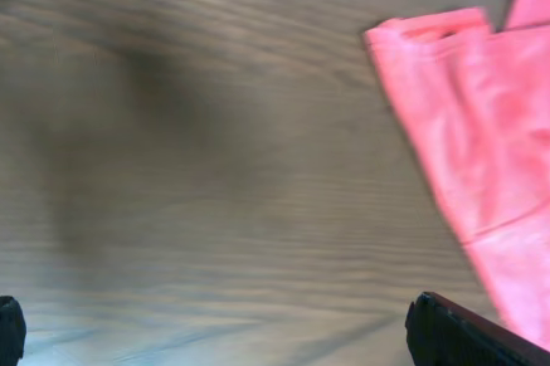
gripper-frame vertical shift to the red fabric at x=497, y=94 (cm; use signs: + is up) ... -3.0
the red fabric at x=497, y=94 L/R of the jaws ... right
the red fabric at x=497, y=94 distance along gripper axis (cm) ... 30.2
